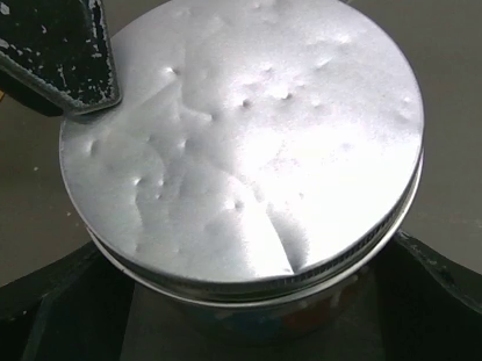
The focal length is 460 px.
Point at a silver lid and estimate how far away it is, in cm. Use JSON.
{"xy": [258, 150], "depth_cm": 9.3}
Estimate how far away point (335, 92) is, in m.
0.099
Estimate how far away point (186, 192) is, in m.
0.091
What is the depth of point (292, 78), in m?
0.101
